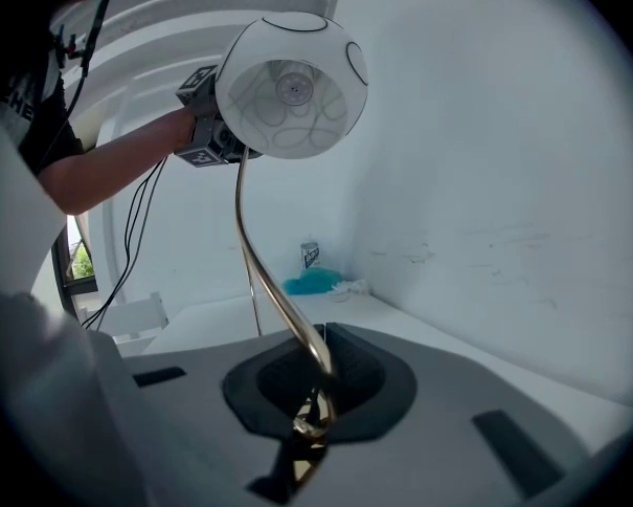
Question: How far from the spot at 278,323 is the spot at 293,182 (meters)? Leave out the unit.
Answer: 0.48

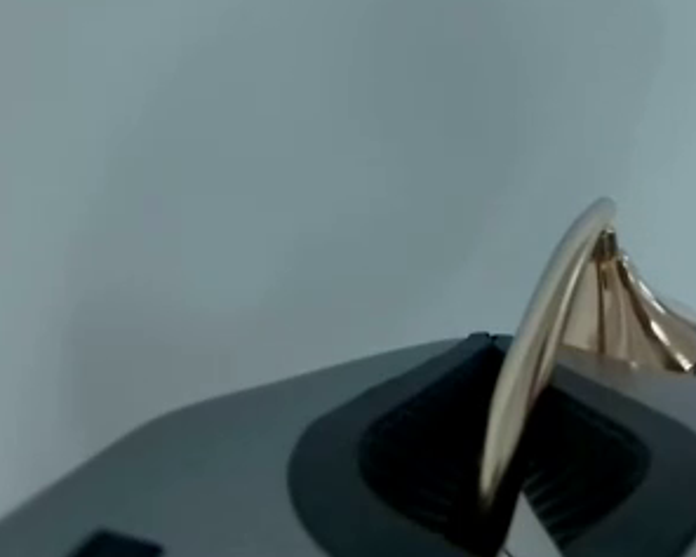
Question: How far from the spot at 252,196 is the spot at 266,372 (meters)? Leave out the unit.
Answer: 0.09

